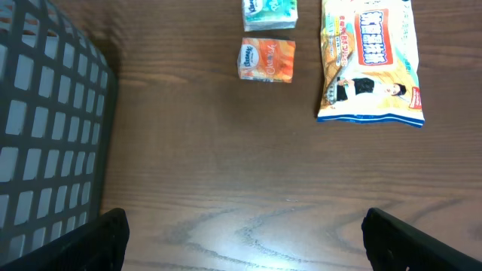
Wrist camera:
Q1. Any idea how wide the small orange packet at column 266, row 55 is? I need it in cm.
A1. about 7.3 centimetres

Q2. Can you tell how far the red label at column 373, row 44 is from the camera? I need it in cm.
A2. about 31.5 centimetres

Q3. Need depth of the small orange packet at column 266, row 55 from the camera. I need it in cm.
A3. about 32.8 centimetres

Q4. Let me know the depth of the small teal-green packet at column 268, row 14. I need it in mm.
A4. about 333 millimetres

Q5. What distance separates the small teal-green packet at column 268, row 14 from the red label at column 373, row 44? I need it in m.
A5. about 0.144 metres

